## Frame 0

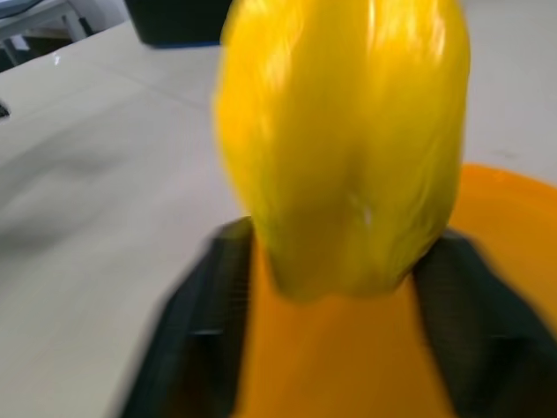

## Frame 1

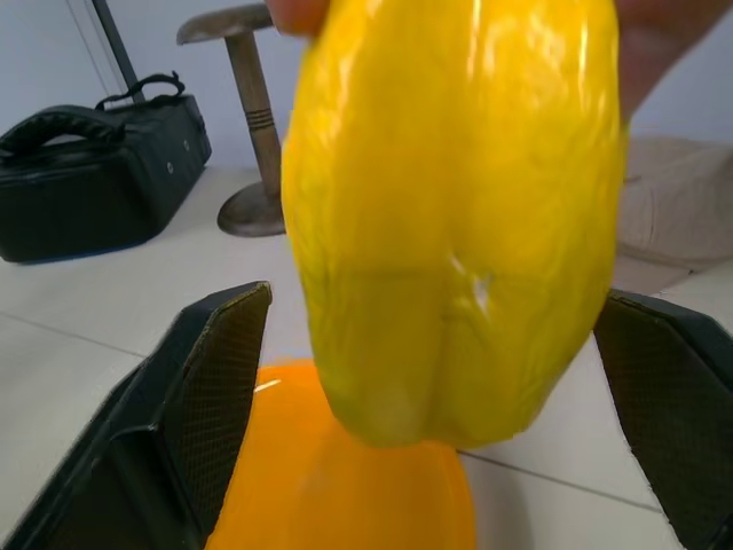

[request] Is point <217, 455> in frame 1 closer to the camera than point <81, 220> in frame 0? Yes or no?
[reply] Yes.
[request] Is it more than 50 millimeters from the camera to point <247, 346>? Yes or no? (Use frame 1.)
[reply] Yes.
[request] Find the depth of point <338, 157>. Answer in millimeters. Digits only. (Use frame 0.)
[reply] 65
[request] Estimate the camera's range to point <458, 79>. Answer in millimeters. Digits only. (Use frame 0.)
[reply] 62
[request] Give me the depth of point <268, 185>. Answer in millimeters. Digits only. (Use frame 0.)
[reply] 69
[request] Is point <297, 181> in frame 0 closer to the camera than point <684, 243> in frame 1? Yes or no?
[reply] Yes.
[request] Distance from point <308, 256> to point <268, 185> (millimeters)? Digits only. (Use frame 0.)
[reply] 19
